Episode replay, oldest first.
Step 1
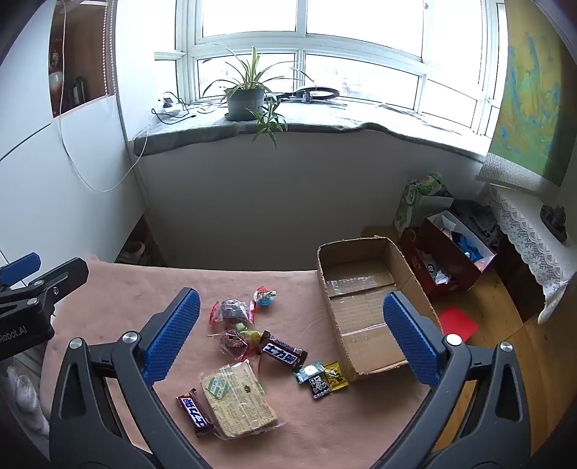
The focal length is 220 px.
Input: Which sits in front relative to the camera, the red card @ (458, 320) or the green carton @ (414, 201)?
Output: The red card.
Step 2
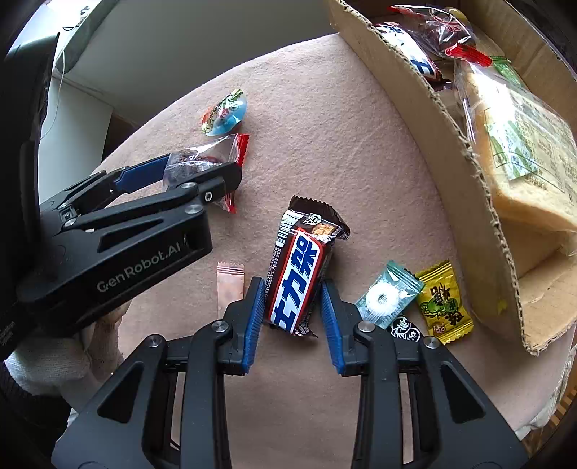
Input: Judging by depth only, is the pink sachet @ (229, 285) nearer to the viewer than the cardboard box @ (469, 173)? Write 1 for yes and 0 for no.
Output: 0
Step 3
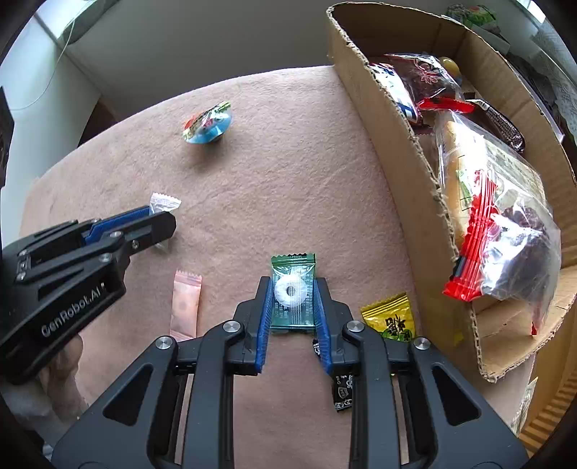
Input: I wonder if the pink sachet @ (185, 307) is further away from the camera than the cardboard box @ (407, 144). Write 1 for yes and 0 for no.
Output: 1
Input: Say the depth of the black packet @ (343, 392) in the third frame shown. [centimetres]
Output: 10 cm.
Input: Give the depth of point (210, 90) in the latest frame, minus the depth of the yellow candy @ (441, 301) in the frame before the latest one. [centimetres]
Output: 8 cm.
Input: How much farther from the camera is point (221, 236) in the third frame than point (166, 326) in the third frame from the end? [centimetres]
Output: 6 cm.
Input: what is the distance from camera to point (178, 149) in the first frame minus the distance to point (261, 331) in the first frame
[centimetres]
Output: 32 cm.
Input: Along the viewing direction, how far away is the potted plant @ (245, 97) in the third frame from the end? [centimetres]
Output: 64 cm.
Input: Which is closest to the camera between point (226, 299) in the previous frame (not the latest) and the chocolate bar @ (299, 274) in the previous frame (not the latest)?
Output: The chocolate bar @ (299, 274) in the previous frame (not the latest).
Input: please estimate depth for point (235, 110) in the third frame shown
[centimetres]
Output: 16 cm.
